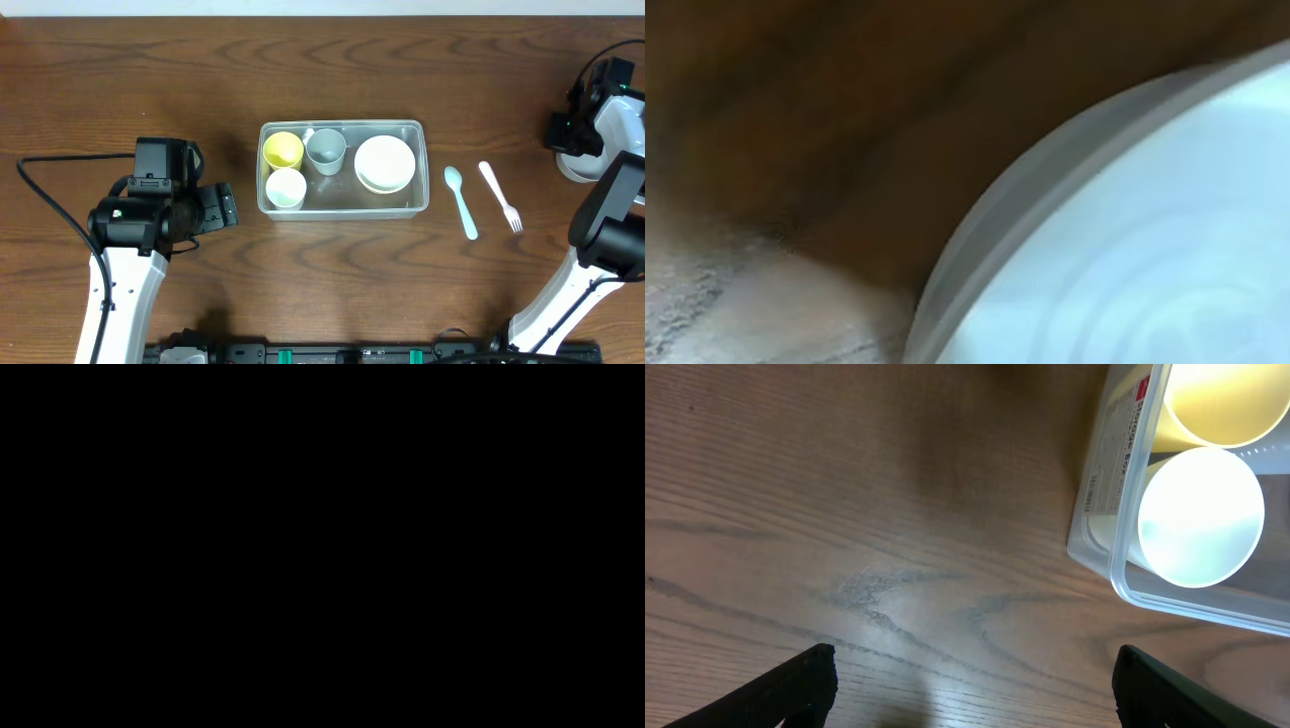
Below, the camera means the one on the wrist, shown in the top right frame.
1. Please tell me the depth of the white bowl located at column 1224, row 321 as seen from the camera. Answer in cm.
approximately 12.6 centimeters
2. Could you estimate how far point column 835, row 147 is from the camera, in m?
approximately 0.110 meters
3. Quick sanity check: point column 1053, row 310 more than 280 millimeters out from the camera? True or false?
false
